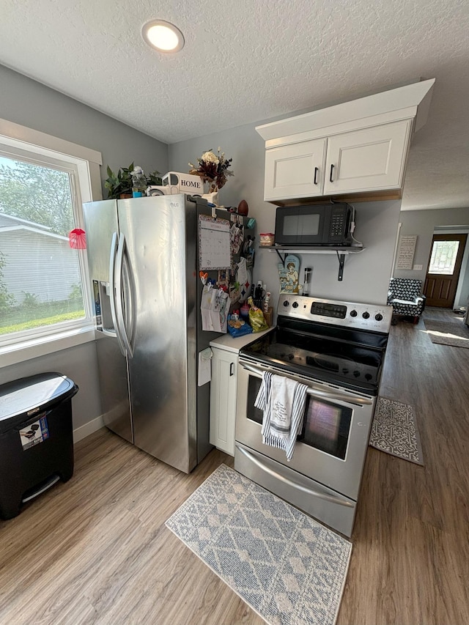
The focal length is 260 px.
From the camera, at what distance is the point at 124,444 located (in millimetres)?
2115

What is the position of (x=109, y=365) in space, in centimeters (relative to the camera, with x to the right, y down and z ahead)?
(-99, 42, 204)

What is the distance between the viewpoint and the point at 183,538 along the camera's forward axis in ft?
4.65

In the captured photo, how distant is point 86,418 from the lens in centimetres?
217

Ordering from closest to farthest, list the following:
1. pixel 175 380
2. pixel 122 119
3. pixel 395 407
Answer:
pixel 175 380, pixel 122 119, pixel 395 407

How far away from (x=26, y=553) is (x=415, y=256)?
8155 mm

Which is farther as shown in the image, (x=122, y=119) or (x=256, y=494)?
(x=122, y=119)

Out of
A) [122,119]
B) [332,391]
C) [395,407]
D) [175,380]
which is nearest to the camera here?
[332,391]

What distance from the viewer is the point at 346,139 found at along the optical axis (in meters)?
1.46

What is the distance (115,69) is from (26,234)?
3.85ft

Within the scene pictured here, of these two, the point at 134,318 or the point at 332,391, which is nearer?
the point at 332,391

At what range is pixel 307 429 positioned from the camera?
57.3 inches

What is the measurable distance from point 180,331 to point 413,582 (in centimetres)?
173

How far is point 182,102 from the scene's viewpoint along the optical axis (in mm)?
1798

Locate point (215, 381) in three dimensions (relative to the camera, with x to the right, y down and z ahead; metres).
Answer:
(-0.14, 0.49, 1.83)

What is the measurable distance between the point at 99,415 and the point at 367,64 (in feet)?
10.1

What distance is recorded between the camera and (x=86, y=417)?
217 cm

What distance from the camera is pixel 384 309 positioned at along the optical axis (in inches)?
69.1

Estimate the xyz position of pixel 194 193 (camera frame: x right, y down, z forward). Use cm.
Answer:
(-27, -81, 174)

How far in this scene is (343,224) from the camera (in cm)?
154

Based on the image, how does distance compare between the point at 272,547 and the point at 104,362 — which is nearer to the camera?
the point at 272,547

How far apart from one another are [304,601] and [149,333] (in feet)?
5.13

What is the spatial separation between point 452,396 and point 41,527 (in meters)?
3.83
